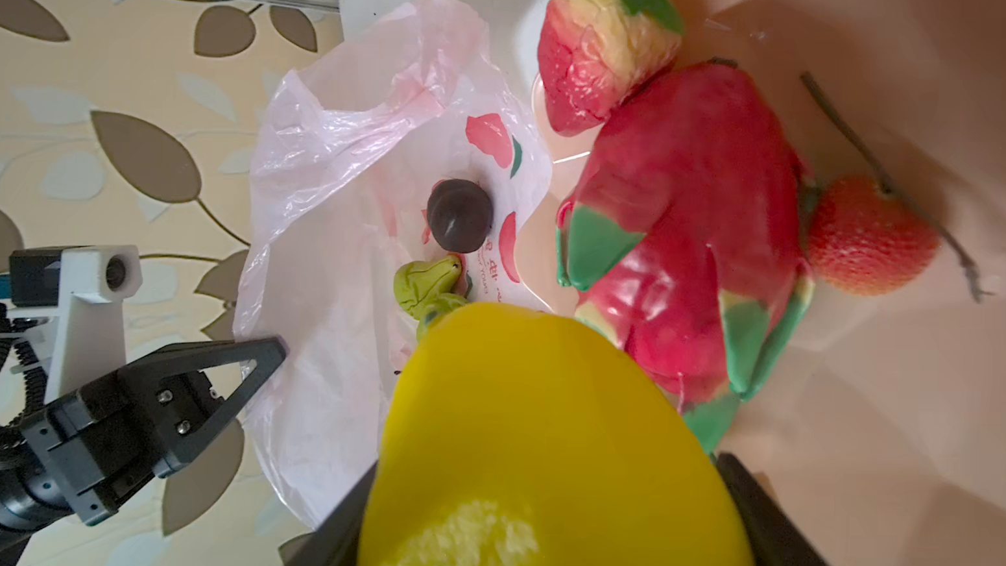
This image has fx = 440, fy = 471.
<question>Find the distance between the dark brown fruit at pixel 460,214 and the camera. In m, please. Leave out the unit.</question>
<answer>0.38</answer>
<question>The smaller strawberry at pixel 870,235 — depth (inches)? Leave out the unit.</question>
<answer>6</answer>
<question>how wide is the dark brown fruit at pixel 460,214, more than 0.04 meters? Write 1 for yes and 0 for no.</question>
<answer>1</answer>
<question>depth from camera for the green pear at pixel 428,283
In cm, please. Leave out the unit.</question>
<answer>45</answer>
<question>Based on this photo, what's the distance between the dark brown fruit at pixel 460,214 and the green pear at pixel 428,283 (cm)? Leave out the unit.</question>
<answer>10</answer>
